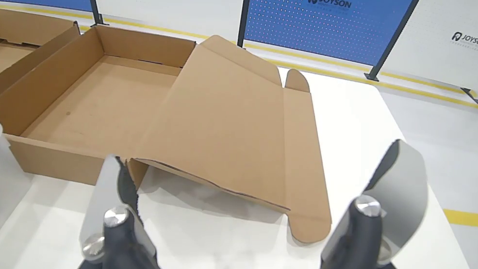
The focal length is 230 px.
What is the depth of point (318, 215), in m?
0.314
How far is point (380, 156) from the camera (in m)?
0.423
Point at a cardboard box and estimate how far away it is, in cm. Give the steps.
Pixel: (219, 120)
Edges: (22, 78), (320, 154)
Size in the image = √((320 − 22)² + (154 − 78)²) = 308 px
Actual size ≈ 48.1 cm
Depth = focal length × actual size / size in the image = 230 × 48.1 / 308 = 35.9 cm
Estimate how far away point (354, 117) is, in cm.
49.0
